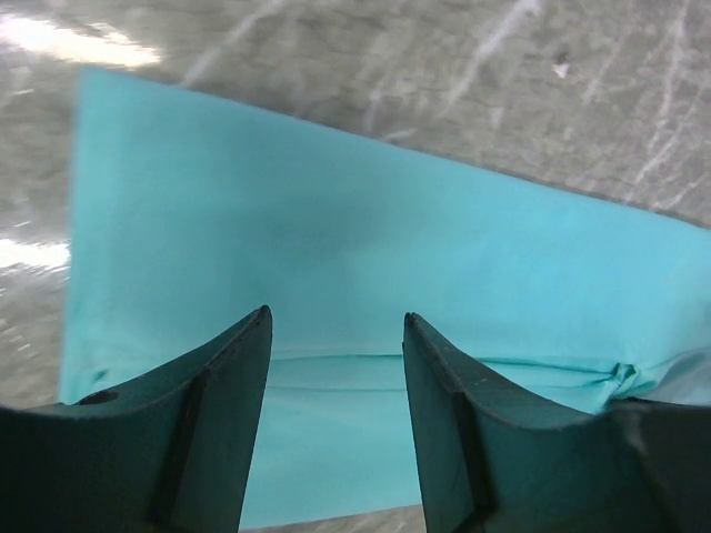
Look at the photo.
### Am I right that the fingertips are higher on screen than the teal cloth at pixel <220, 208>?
no

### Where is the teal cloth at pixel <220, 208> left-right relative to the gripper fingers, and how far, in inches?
left by 2.1 in

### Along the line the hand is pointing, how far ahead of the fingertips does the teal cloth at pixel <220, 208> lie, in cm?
roughly 5.9 cm

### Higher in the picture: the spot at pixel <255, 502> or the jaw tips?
the jaw tips

